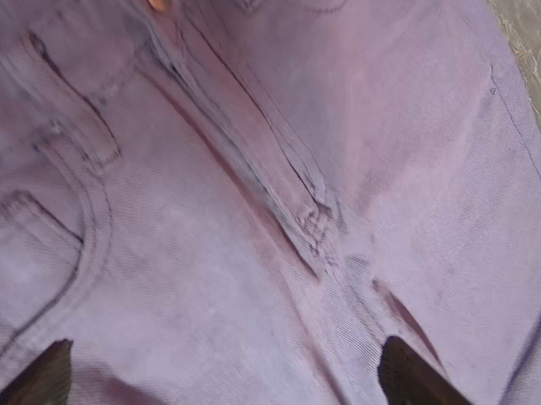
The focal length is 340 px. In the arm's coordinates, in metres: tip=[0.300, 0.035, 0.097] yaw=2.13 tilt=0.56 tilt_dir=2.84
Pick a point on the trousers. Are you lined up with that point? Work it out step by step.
Trousers: at (207, 160)
Going straight down, the gripper lands at: (153, 252)
Gap right in the picture ≈ 0.029 m
Gap up in the picture ≈ 0.041 m
Picture right, in the arm's axes = (cos(yaw), sin(yaw)) = (cos(2.13), sin(2.13)) = (-0.531, 0.848)
Picture up, in the arm's axes = (-sin(yaw), cos(yaw)) = (-0.848, -0.531)
Move = gap right × picture right + gap up × picture up = 0.029 × (-0.531, 0.848) + 0.041 × (-0.848, -0.531) = (-0.050, 0.003) m
Target = tip + move = (0.300, 0.035) + (-0.050, 0.003) = (0.250, 0.038) m
Length of the move = √((-0.050)² + 0.003²) = 0.050 m
Lined up (within 0.02 m)? 0.050 ≥ 0.02, so no
